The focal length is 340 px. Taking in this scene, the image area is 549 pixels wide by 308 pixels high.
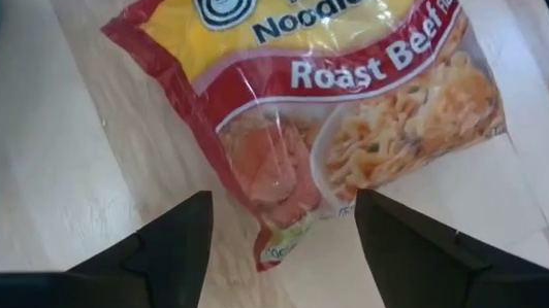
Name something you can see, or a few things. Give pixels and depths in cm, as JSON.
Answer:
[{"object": "red-and-yellow ramen packet", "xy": [340, 93], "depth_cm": 10.8}]

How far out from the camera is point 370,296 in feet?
0.509

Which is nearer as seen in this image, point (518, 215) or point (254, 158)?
point (254, 158)

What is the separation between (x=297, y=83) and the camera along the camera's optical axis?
0.351ft

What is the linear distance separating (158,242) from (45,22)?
0.136 m

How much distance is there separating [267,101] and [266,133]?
0.010 meters

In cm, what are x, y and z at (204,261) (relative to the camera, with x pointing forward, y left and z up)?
(9.3, 2.0, -3.0)

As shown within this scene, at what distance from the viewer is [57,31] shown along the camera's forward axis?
14.5cm

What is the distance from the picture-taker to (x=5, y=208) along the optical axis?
0.451ft

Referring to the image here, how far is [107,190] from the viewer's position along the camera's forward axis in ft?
0.471

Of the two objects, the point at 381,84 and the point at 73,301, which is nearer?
the point at 73,301

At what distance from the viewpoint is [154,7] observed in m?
0.110

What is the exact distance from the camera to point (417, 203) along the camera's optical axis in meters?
0.161

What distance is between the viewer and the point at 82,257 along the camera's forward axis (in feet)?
0.459

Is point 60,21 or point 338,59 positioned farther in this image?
point 60,21

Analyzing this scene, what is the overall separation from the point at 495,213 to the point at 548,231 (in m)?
0.028

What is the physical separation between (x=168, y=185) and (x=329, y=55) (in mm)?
89

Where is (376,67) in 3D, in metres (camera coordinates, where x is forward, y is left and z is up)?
(0.109, -0.033, 0.028)
